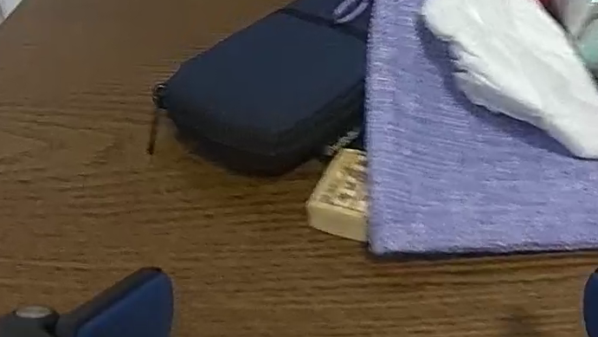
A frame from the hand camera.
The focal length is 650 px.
> Would the lilac knit pouch sit on the left once the photo is rotated through 180 degrees?
yes
> Is more or less of the white cloth at column 523, row 66 found on the photo's left half than on its right half?
less
> In a per-half count of items, which half's total, right or left, does the lilac knit pouch add to?
right
